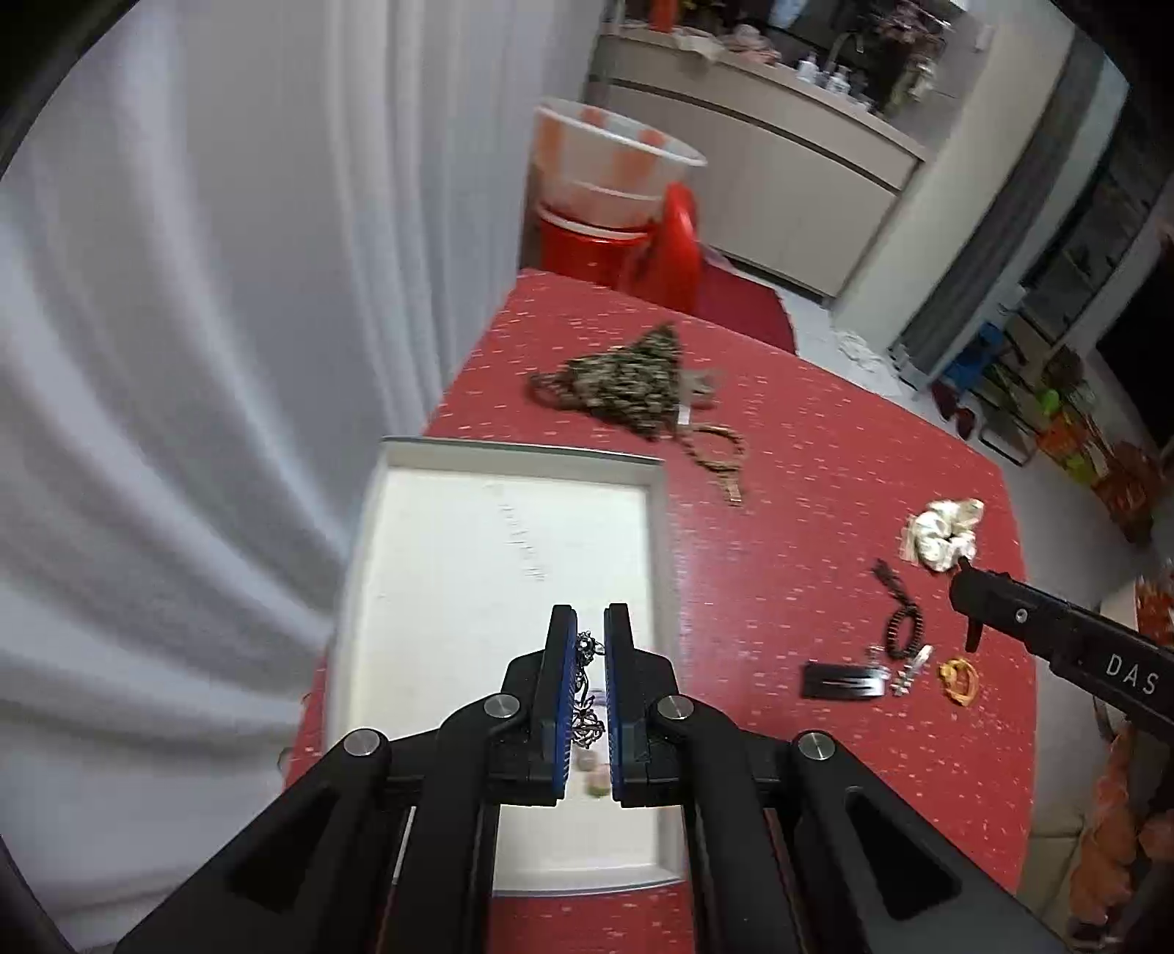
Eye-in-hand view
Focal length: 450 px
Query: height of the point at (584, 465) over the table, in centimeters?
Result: Approximately 2.2 centimetres.
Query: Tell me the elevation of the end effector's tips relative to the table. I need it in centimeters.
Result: Approximately 16.9 centimetres.
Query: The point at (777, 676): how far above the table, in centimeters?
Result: Approximately 0.0 centimetres.
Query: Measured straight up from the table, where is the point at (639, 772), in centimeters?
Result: Approximately 21.8 centimetres.
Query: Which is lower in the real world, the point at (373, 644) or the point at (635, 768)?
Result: The point at (373, 644).
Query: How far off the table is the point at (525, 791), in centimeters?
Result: Approximately 21.4 centimetres.
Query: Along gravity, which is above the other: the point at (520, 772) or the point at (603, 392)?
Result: The point at (520, 772).
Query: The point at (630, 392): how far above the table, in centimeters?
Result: Approximately 3.3 centimetres.
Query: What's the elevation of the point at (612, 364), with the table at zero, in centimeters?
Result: Approximately 3.1 centimetres.
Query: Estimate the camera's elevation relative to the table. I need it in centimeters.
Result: Approximately 29.8 centimetres.
